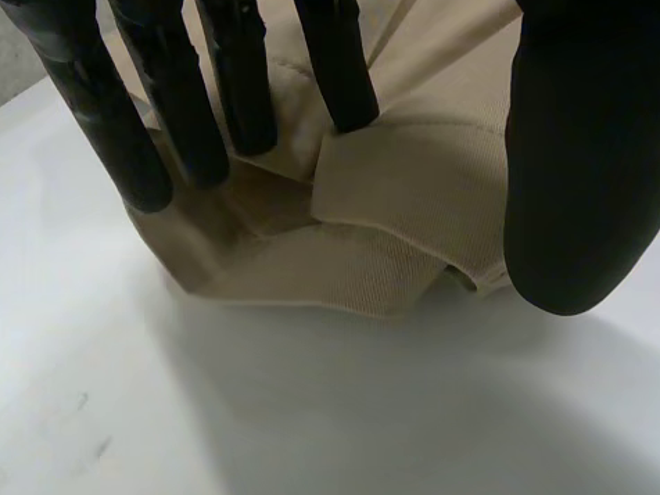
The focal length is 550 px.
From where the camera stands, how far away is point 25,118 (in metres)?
0.500

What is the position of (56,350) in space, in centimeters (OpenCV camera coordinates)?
(-9.9, 3.7, 19.3)

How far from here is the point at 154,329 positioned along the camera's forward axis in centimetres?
17.9

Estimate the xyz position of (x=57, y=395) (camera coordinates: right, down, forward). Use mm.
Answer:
(-89, 49, 175)

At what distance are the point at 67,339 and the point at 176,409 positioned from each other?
6.9 cm

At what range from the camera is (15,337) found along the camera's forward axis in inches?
8.21

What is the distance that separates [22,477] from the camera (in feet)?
0.511

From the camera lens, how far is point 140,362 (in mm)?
170

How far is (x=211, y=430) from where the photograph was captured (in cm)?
14.2

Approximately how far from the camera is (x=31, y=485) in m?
0.152

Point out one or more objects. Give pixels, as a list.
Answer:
- bunched cloth [404,189]

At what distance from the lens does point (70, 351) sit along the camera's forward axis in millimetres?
189
